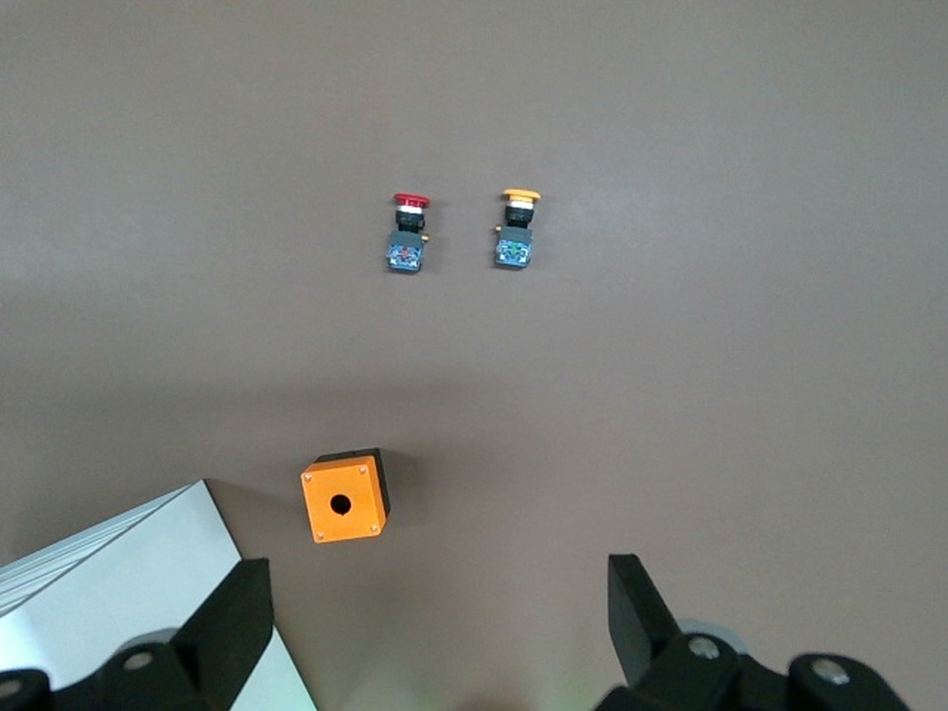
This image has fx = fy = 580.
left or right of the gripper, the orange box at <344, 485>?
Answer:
left
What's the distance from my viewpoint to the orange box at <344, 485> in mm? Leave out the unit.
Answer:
589
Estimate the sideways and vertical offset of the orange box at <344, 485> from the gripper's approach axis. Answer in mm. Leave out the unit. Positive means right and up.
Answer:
(-122, -120)
